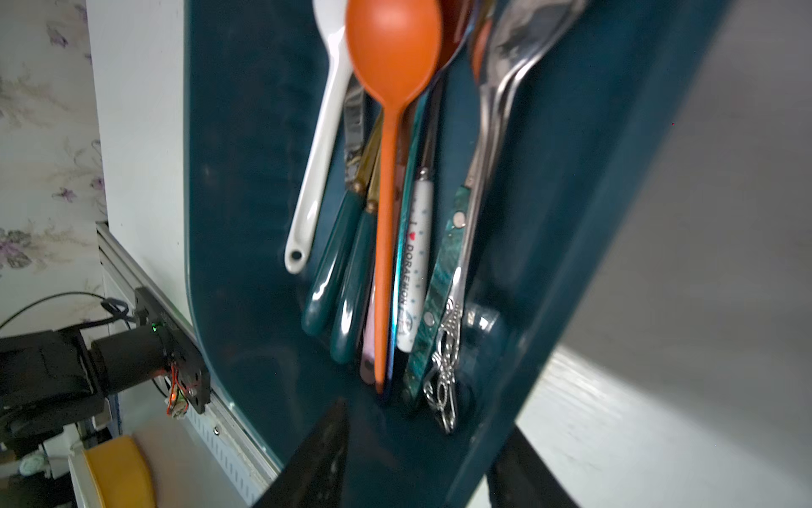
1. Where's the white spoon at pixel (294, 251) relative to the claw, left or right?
Confirmed: left.
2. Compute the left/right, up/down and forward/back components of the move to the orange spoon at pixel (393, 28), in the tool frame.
Shift 0.006 meters to the left, 0.111 meters up and 0.069 meters forward.
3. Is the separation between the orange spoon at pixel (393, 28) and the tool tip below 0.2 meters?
yes
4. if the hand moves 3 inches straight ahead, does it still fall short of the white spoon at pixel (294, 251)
yes
